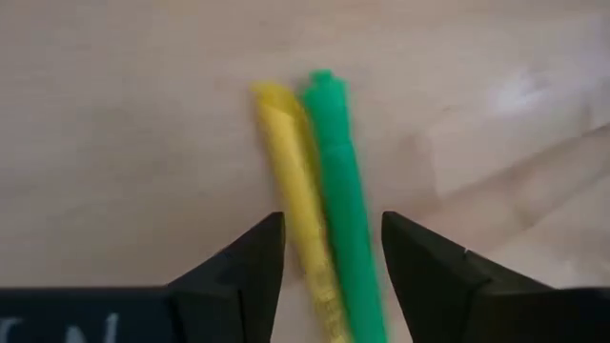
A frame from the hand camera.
Question: Pixel (x=544, y=32) nearer to the lens than the green marker located at (x=345, y=206)?
Answer: no

Question: The yellow marker located at (x=297, y=206) nearer to the lens than pixel (x=270, y=289)?
Answer: no

Question: Pixel (x=274, y=57) nearer to the lens than pixel (x=425, y=193)?
Answer: yes

Question: Pixel (x=131, y=264) nearer to the lens than pixel (x=285, y=212)?
Answer: yes

Question: How far away does pixel (x=117, y=46) sit from the point where this was shot? Measure in m. No need to be exact.
Answer: 0.10

